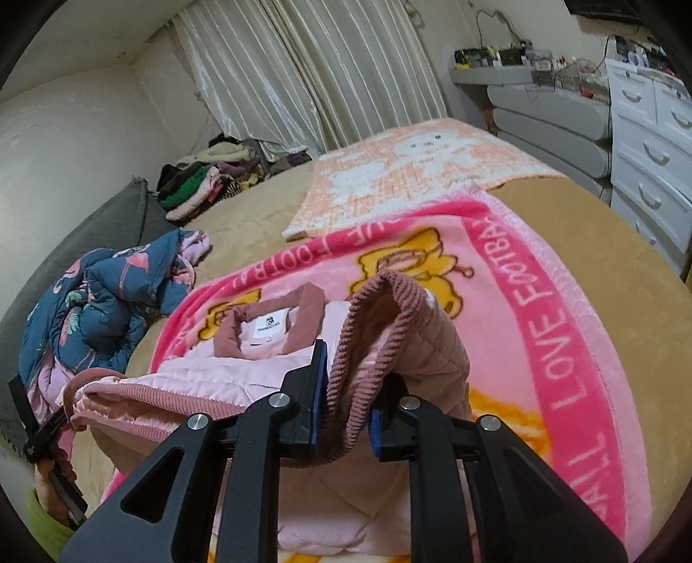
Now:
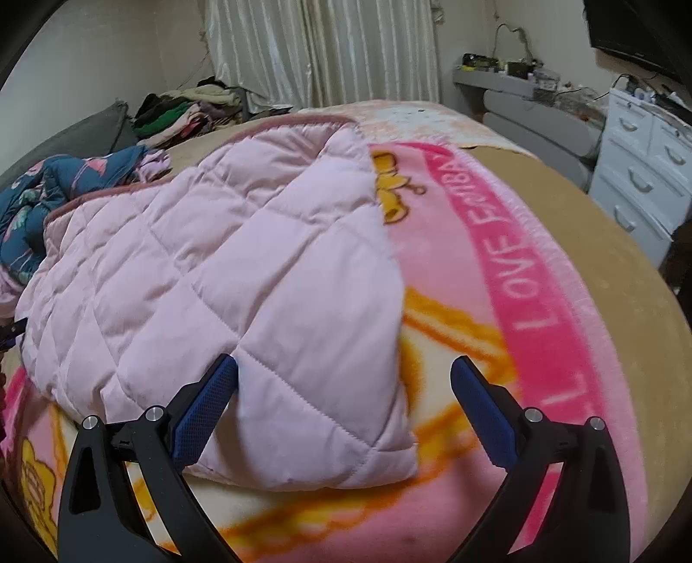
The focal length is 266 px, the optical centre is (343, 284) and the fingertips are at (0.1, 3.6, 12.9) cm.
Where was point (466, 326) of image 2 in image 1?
[516, 417]
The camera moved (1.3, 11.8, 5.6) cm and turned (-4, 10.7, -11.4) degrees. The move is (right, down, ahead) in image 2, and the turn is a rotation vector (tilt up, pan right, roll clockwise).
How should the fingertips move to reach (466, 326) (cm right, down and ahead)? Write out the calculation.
In image 1: (516, 417)
Lens distortion: too large to triangulate
Depth ≈ 19.1 cm
Right of the camera ≈ 9.6 cm
Down from the camera ≈ 3.2 cm
From the fingertips = (right, down, depth) − fingertips = (9.6, 3.2, 19.1) − (0.1, 3.6, 12.9) = (9.5, -0.4, 6.2) cm
Between the fingers? no
